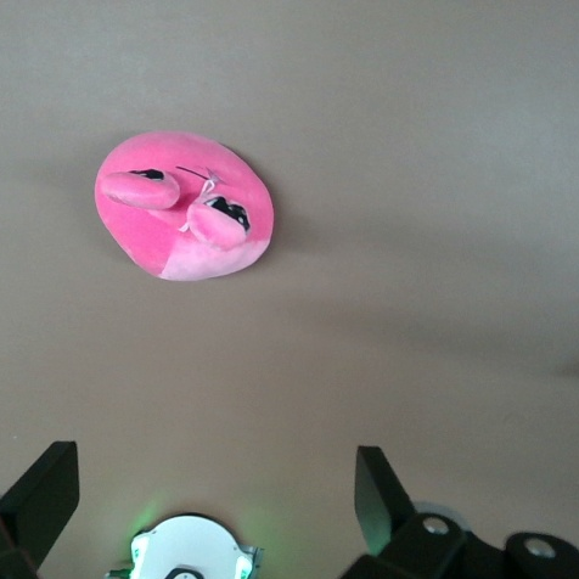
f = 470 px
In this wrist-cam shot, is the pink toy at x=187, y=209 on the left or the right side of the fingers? left
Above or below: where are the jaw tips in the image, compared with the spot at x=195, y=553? above
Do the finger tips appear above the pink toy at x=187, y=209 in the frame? no
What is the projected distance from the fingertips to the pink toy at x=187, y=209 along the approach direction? 242 mm
